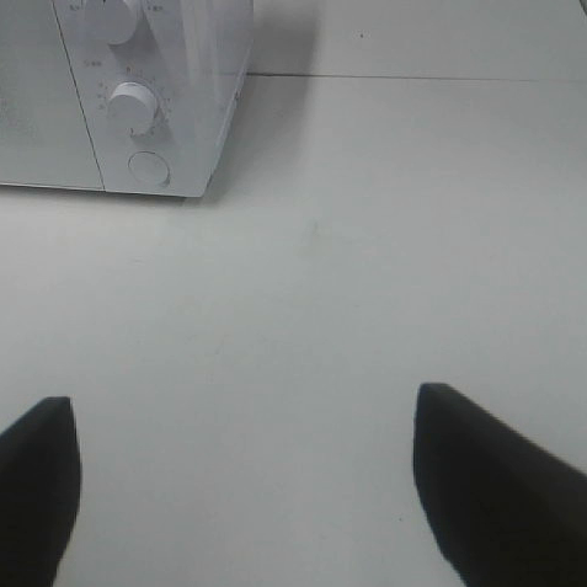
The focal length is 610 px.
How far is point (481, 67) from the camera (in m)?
0.722
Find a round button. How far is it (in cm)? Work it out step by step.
Location: (150, 171)
Opposite edges: (129, 169), (169, 169)
Apparent span = 169 − 129 = 40 px
Actual span ≈ 3.5 cm
Distance = focal length × actual span ÷ apparent span = 610 × 3.5 ÷ 40 = 53.4 cm
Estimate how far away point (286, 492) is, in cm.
36.9
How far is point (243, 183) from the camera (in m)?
0.576
